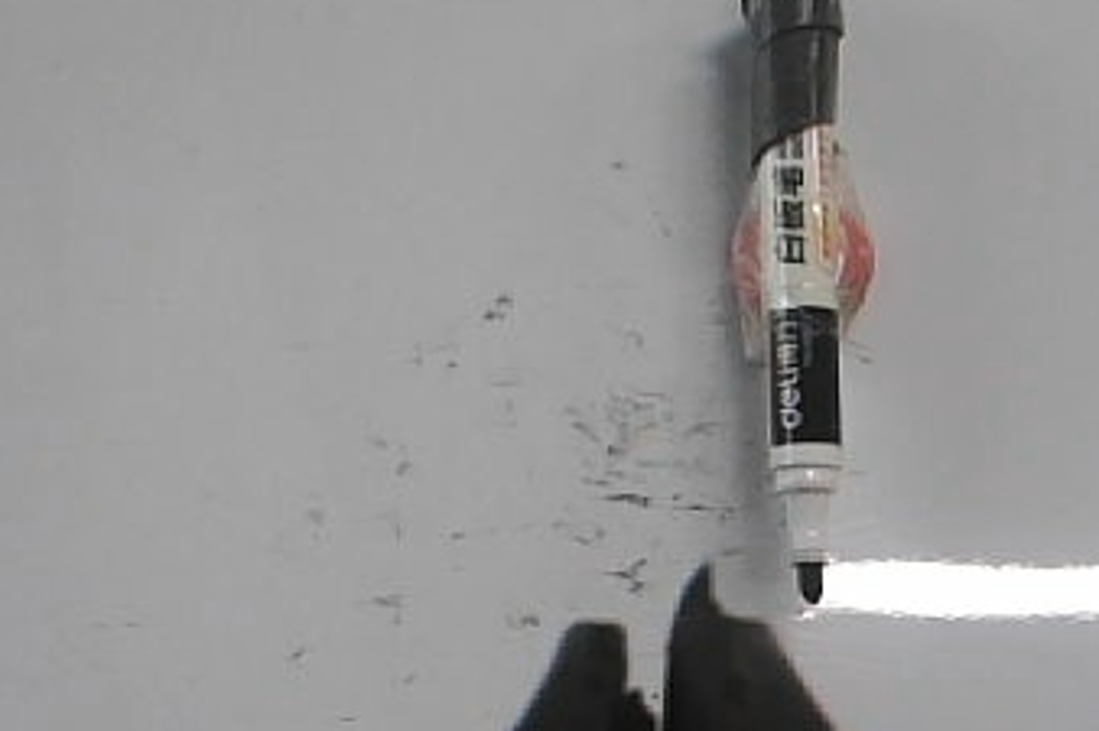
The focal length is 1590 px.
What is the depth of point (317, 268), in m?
0.35
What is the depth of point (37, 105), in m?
0.35
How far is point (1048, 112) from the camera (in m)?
0.35
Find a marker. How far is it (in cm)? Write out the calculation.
Pixel: (798, 251)
Opposite edges: (733, 269), (873, 269)
Size in the image = 873 − 733 = 140 px
True size ≈ 2.9 cm
Depth = focal length × true size / size in the image = 1590 × 2.9 / 140 = 32.9 cm
